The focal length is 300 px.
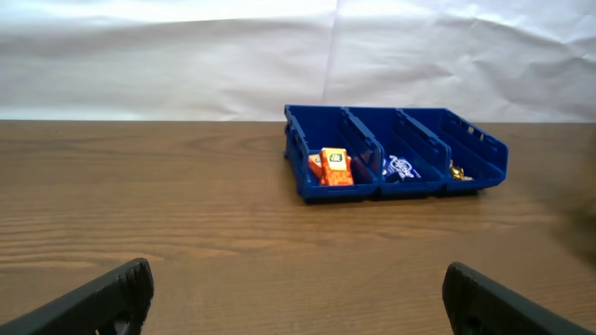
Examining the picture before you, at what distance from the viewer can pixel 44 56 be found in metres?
0.499

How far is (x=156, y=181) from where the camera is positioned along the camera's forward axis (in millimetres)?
417

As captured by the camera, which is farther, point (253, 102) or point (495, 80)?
point (495, 80)

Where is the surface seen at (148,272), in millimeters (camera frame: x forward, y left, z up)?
(99, 47, -34)

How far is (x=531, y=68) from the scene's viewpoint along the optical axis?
0.676 m

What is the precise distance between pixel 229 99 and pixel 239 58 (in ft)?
0.264

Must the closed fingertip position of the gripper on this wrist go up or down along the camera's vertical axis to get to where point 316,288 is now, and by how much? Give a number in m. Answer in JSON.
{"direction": "down", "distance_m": 0.081}

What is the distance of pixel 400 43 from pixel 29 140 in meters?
0.677

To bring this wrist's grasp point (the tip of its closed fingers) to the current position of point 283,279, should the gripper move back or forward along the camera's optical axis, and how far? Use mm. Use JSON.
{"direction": "forward", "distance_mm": 203}

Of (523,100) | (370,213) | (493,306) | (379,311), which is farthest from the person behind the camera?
(523,100)

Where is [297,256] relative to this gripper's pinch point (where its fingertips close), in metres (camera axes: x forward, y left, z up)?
(0.229, -0.006, -0.059)

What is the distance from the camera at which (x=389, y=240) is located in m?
0.358

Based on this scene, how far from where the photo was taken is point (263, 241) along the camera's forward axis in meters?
0.341

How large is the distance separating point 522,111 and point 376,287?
705mm

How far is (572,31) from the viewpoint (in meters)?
0.644

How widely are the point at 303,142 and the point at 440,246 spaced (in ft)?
0.677

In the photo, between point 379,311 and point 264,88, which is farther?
point 264,88

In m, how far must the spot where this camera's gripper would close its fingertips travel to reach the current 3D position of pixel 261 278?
0.216

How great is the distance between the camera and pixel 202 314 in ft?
0.854

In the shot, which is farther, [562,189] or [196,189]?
[562,189]

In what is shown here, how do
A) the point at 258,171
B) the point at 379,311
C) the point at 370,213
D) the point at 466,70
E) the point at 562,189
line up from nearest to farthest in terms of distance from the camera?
the point at 379,311 < the point at 370,213 < the point at 258,171 < the point at 562,189 < the point at 466,70

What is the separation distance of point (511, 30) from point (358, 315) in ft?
2.209

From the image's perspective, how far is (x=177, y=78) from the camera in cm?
55.0

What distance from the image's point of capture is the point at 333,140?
0.517 meters

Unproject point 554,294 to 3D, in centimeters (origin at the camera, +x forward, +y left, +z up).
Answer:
(31.2, -27.4, -13.1)

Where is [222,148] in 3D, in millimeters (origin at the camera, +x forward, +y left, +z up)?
(515, 119, 34)

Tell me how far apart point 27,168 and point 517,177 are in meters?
0.765
